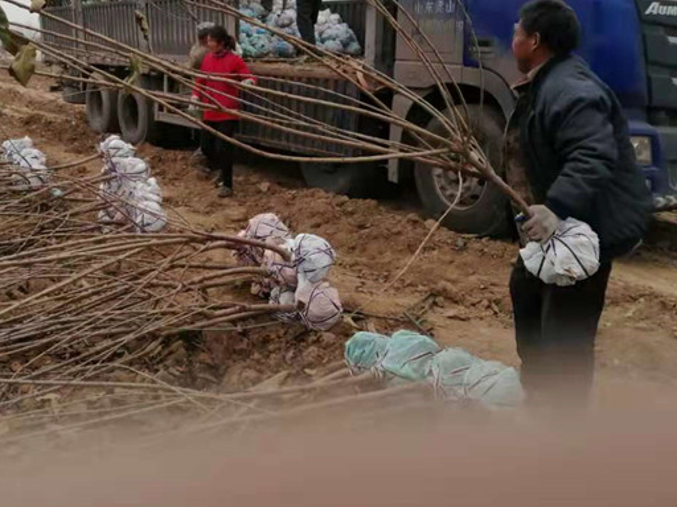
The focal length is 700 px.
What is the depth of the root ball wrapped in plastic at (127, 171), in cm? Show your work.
Endpoints: (109, 170), (149, 168)
Actual size: about 26.2 cm
Apparent size = sqrt((149 - 109)^2 + (170 - 168)^2) = 40 px
Depth = focal length * actual size / apparent size = 700 * 26.2 / 40 = 458.5 cm
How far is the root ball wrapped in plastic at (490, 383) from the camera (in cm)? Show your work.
Endpoints: (463, 390), (523, 390)
Actual size: about 20.6 cm
Apparent size = 523 - 463 = 60 px
Depth = focal length * actual size / apparent size = 700 * 20.6 / 60 = 240.3 cm
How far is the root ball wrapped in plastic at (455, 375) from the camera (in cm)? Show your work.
Endpoints: (458, 348), (446, 395)
Actual size: about 17.7 cm
Apparent size = sqrt((458 - 446)^2 + (395 - 348)^2) = 49 px
Depth = focal length * actual size / apparent size = 700 * 17.7 / 49 = 252.9 cm
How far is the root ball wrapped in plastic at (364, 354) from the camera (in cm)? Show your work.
Endpoints: (344, 348), (386, 348)
Actual size: about 16.4 cm
Apparent size = 386 - 344 = 42 px
Depth = focal length * actual size / apparent size = 700 * 16.4 / 42 = 273.3 cm
